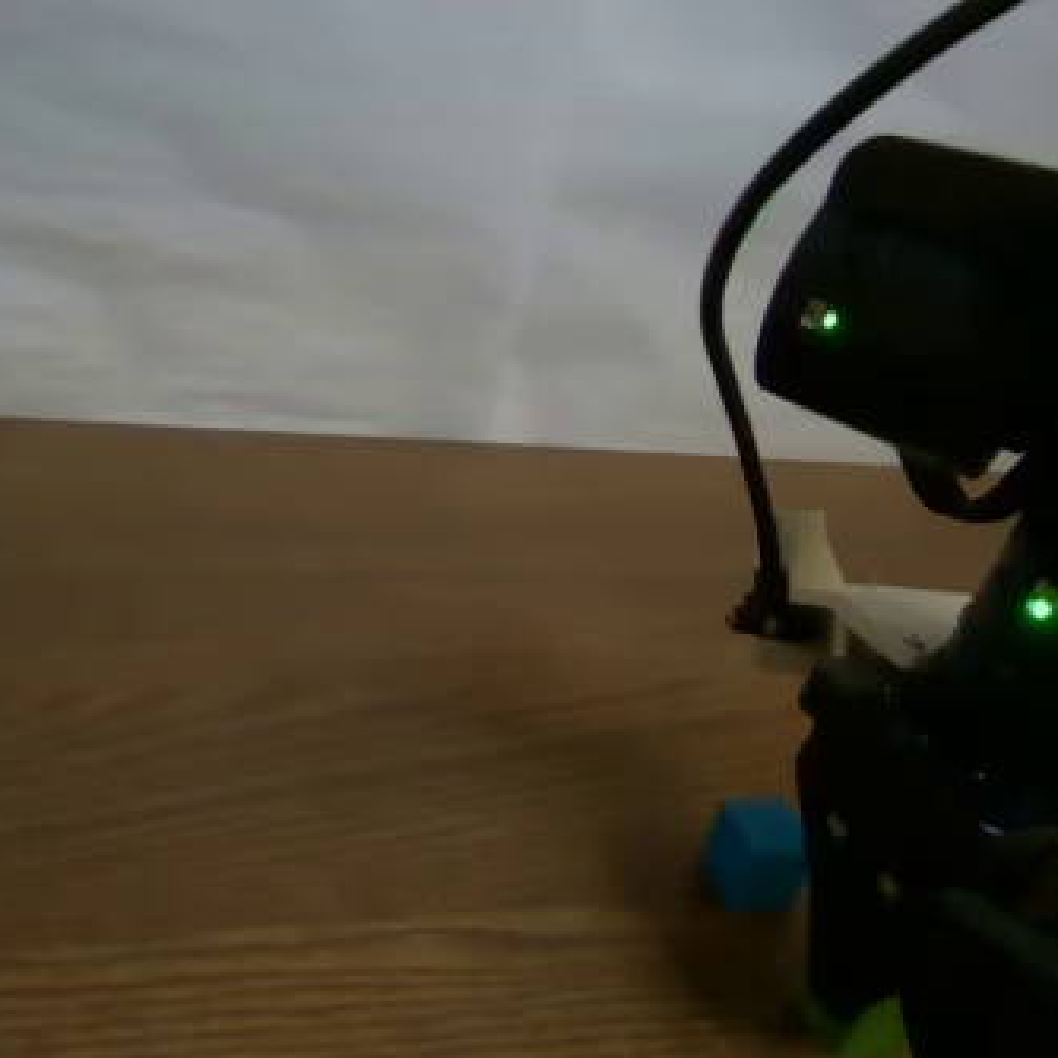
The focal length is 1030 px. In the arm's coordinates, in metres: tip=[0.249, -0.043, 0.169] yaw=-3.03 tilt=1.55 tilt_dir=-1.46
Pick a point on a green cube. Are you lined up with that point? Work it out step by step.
Green cube: at (850, 1024)
Where the gripper would land if it went straight down: below the picture
Gap right in the picture ≈ 0.154 m
Gap up in the picture ≈ 0.146 m
Picture right, in the arm's axes = (cos(yaw), sin(yaw)) = (cos(-3.03), sin(-3.03)) = (-0.994, -0.111)
Picture up, in the arm's axes = (-sin(yaw), cos(yaw)) = (0.111, -0.994)
Move = gap right × picture right + gap up × picture up = 0.154 × (-0.994, -0.111) + 0.146 × (0.111, -0.994) = (-0.137, -0.162) m
Goal = tip + move = (0.249, -0.043) + (-0.137, -0.162) = (0.112, -0.205) m
Length of the move = √((-0.137)² + (-0.162)²) = 0.212 m
Lined up (within 0.02 m)? 0.212 ≥ 0.02, so no
